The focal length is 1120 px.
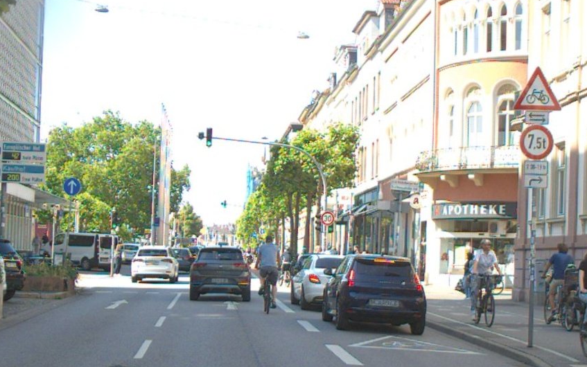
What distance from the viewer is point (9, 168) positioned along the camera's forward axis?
1250 inches

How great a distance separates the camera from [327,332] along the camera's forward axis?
21.0 metres

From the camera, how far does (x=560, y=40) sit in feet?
114

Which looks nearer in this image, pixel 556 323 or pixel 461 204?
pixel 556 323

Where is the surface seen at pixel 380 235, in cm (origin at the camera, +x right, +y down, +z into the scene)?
(526, 304, 6840)

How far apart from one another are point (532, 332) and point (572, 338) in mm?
1278

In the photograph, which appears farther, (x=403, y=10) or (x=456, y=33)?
(x=403, y=10)

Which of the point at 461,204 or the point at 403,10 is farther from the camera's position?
the point at 403,10

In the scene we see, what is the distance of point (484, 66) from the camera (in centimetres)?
5031

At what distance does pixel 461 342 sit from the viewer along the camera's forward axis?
68.2 feet

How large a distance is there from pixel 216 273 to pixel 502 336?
11745 millimetres

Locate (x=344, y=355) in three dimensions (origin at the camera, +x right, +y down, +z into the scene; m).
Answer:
(0.76, 2.46, 16.73)

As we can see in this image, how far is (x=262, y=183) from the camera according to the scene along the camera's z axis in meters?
80.1

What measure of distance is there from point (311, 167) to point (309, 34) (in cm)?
1220

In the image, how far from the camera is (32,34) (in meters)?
76.4

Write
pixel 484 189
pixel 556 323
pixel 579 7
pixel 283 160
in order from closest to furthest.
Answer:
pixel 556 323 → pixel 579 7 → pixel 484 189 → pixel 283 160

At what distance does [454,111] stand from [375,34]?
24462mm

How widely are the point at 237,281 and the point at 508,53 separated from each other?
2304 centimetres

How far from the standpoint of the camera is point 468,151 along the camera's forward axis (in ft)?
167

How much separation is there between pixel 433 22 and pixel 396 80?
12.1 m

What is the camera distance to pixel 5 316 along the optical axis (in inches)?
911

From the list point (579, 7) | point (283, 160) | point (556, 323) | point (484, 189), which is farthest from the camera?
point (283, 160)

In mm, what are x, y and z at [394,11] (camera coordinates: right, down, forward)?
(6019, -9777, 67815)
